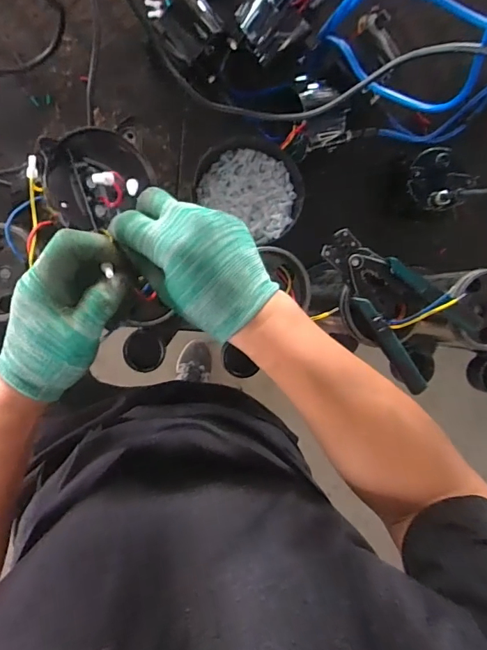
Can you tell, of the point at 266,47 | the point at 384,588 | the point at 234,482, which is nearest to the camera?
the point at 384,588

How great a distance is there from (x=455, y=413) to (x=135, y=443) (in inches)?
64.14

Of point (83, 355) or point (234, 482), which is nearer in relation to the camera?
point (83, 355)

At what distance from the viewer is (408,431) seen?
1.173 feet

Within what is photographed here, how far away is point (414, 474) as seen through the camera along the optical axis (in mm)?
348

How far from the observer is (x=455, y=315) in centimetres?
48.5

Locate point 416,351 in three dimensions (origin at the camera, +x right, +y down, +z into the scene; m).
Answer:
(0.251, 0.039, 0.634)

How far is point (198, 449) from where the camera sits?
0.406 m

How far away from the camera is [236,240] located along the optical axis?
34.5cm

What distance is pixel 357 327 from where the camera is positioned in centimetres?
45.7

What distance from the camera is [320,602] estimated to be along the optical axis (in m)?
0.240

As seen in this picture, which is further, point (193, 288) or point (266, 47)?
point (266, 47)

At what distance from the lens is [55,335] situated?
0.317 metres

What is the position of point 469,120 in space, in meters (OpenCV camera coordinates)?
(0.344, -0.312, 0.662)

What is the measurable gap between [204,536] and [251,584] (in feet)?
0.173

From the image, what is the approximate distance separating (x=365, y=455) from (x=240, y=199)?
37.6 cm

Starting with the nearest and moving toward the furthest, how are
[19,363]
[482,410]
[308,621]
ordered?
[308,621]
[19,363]
[482,410]

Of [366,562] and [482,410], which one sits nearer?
[366,562]

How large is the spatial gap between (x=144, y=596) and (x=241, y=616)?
58 mm

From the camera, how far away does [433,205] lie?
59.9 cm

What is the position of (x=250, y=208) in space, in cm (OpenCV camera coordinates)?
(0.9, -16.0, 59.1)

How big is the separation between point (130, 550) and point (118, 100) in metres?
0.547

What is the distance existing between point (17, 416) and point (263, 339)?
0.201 meters
